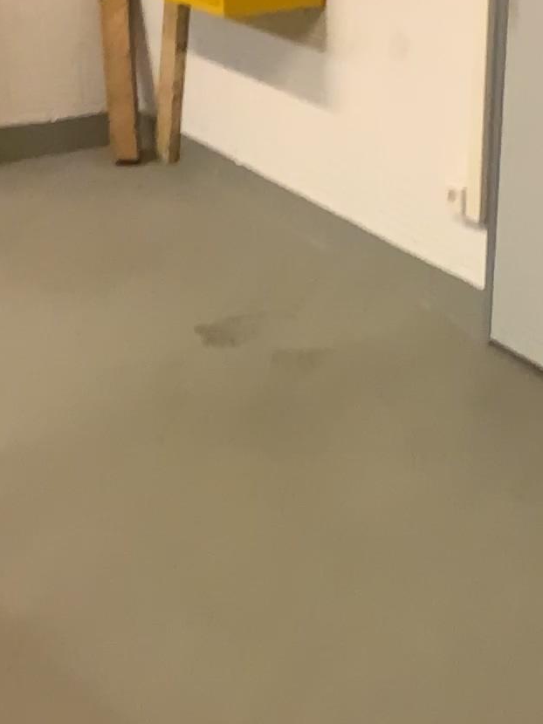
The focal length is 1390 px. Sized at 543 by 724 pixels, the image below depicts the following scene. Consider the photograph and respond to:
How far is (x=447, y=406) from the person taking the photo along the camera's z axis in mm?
3175

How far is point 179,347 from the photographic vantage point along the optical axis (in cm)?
352

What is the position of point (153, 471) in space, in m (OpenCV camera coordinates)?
(-0.25, 0.23, 2.95)

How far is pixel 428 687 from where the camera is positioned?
2.24 meters

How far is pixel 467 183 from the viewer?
133 inches

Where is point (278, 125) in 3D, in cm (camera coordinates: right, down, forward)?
(2, -70, 416)

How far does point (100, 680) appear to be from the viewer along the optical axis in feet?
7.56

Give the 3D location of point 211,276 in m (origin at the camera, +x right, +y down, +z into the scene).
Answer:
(-0.16, -0.24, 3.95)

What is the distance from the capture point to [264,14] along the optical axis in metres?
3.76

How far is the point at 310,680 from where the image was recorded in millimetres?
2270

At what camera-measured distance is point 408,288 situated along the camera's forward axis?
3.79 m

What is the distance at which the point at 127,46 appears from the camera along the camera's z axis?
473cm
